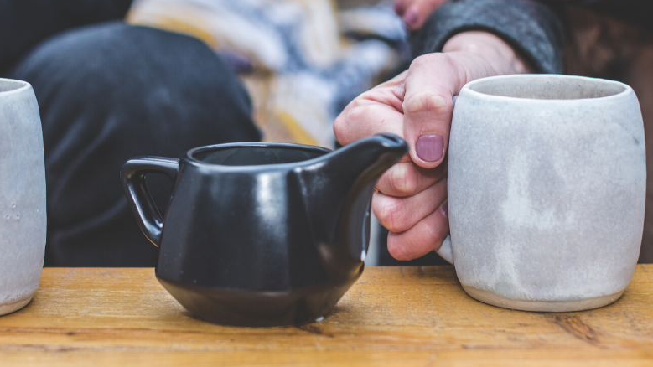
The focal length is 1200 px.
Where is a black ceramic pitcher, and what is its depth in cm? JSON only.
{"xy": [261, 225], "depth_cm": 49.8}
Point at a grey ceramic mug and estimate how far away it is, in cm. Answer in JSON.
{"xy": [545, 190], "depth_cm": 51.9}
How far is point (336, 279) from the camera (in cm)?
51.1
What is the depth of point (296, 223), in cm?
50.0
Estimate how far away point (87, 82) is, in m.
0.764
